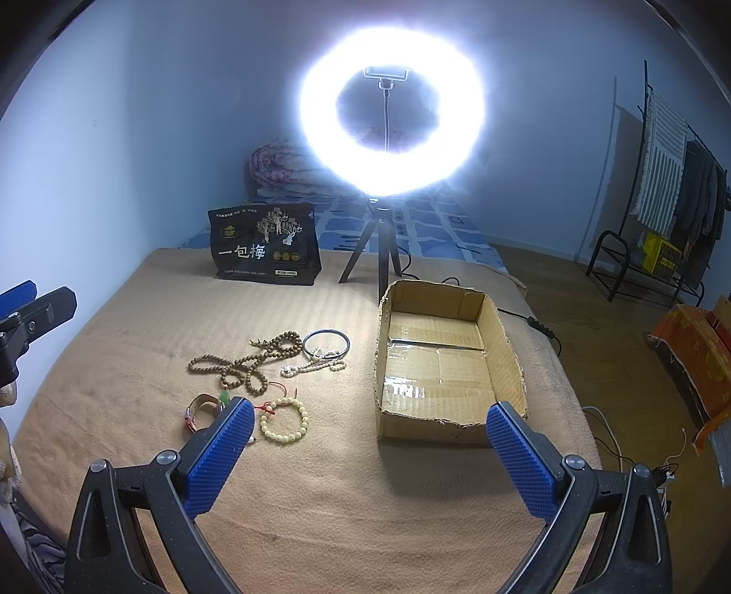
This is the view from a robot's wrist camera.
What is the depth value of the cardboard box at pixel (498,329)? Answer in a sentence. -> Its depth is about 38.3 cm.
What depth would a depth sensor at the camera report for the spot at (163,424)? Tell me briefly. -> 27.6 cm from the camera.
Depth comparison between the spot at (245,167) and the spot at (583,244): which is farther? Answer in a sentence. -> I'd go with the spot at (583,244).
What depth does the camera see the spot at (253,219) at? Answer in a sentence. -> I'd say 50.5 cm.
